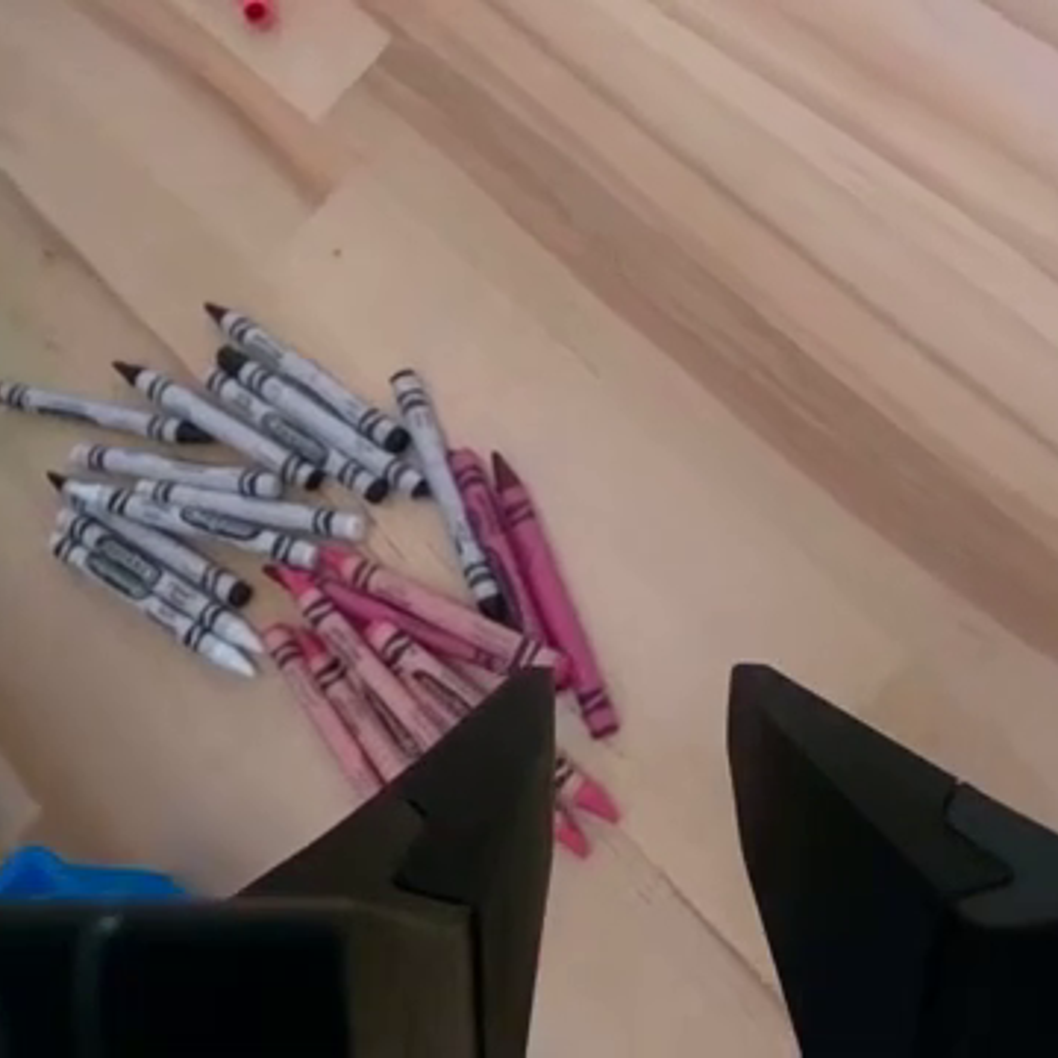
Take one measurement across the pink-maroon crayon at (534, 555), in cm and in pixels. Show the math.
Real size ≈ 9.2 cm
Opposite edges: (494, 457), (609, 737)
Apparent size = √((609 − 494)² + (737 − 457)²) = 303 px
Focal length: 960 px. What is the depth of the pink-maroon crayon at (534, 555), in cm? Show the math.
Depth = focal length × real size / apparent size = 960 × 9.2 / 303 = 29.1 cm
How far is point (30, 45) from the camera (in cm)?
37.4
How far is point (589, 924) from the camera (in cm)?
27.2
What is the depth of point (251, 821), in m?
0.300
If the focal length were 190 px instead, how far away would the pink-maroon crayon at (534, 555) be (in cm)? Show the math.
Depth = focal length × real size / apparent size = 190 × 9.2 / 303 = 5.8 cm
